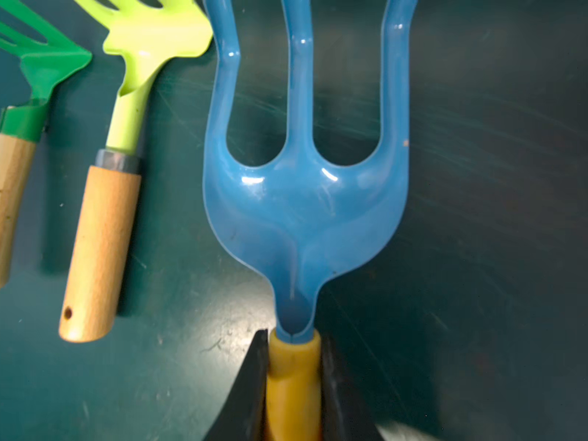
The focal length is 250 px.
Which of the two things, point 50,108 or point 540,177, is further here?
point 50,108

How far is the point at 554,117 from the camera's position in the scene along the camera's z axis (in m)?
0.089

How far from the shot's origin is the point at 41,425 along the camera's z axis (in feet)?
0.495

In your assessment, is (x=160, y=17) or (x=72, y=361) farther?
(x=72, y=361)

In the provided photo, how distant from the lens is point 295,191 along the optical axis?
0.308 feet

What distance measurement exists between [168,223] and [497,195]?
145 mm

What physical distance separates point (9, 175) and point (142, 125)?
86 millimetres

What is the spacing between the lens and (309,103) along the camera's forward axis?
0.106 meters

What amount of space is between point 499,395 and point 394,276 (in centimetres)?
4.9

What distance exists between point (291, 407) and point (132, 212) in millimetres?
115

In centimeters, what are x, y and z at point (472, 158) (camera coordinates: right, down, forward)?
(6.6, -2.1, 9.5)

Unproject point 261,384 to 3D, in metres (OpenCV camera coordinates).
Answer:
(-0.009, 0.039, 0.064)

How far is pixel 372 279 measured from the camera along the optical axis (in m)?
0.103

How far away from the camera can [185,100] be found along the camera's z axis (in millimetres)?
126

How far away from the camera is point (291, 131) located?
101 mm

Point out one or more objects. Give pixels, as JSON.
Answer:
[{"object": "blue rake", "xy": [304, 213]}]

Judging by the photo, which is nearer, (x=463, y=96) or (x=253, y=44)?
(x=463, y=96)

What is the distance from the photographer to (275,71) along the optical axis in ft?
0.372
